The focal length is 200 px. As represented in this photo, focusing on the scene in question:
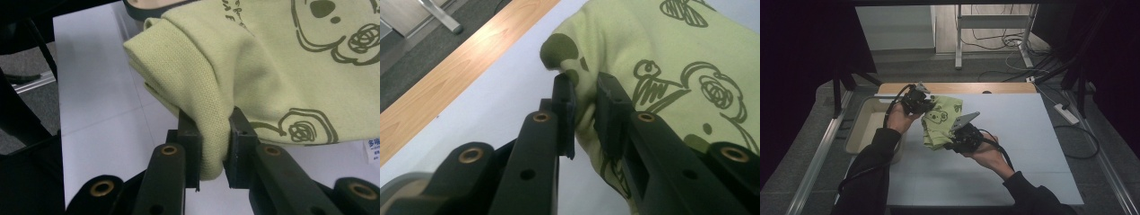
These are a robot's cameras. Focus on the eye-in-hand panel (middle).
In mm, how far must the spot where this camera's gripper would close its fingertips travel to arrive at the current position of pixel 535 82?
172

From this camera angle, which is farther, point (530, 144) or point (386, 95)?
point (386, 95)

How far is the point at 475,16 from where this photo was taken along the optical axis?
1.31m

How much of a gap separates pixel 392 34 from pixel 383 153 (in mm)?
1431

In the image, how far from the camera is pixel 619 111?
8.5 cm

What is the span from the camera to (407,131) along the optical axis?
0.29 meters

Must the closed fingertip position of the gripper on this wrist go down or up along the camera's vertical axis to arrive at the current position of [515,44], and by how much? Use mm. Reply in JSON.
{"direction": "up", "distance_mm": 93}

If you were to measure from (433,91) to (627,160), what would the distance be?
335mm

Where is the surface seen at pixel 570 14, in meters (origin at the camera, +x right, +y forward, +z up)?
(0.001, 0.310, 0.150)

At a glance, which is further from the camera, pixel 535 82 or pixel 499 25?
pixel 499 25

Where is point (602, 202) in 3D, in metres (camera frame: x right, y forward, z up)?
(0.034, 0.203, -0.100)

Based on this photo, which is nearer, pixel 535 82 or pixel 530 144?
pixel 530 144

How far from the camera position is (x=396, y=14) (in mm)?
1271

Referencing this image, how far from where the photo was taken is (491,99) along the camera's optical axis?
0.27m

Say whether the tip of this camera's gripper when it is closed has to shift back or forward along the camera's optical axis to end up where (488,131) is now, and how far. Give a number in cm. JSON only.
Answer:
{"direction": "forward", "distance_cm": 14.1}

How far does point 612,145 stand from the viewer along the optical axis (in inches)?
3.58

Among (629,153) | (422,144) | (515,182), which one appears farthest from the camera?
(422,144)

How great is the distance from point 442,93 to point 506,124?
0.14 metres

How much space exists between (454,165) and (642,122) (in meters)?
0.07

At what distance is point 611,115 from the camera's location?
8.6 centimetres

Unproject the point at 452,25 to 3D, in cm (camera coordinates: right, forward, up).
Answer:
(-76.2, 125.6, 53.5)

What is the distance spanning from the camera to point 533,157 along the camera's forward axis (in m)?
0.06

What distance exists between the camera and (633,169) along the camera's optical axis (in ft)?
0.26

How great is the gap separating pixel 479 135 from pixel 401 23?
1.59 meters

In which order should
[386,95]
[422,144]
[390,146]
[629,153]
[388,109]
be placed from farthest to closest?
1. [386,95]
2. [388,109]
3. [390,146]
4. [422,144]
5. [629,153]

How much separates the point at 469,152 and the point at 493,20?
0.35m

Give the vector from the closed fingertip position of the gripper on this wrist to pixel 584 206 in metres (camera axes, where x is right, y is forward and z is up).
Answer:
(0.010, 0.096, -0.109)
